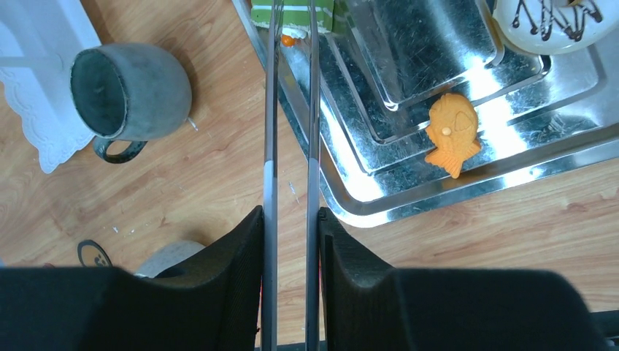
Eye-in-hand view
Best lateral move for the gripper to line up with the orange fish pastry at pixel (452, 128): right.
Moving the white donut at pixel (551, 27) over to the orange fish pastry at pixel (452, 128) requires a horizontal shift in the frame to the left.
The way the orange fish pastry at pixel (452, 128) must go, vertically in the frame, to land at the white donut at pixel (551, 27) is up.
